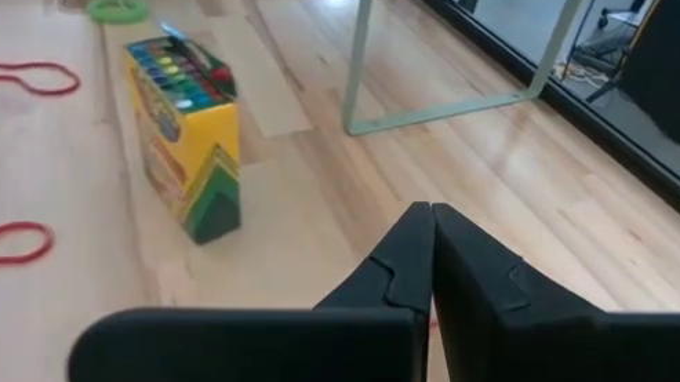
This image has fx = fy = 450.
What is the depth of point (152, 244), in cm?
25.6
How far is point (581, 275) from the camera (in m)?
0.30
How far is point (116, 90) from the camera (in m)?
0.35
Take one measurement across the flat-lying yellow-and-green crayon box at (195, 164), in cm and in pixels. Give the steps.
True size ~ 11.6 cm
Endpoints: (172, 38), (210, 240)
Size in the image = sqrt((210 - 172)**2 + (240 - 38)**2) = 206 px
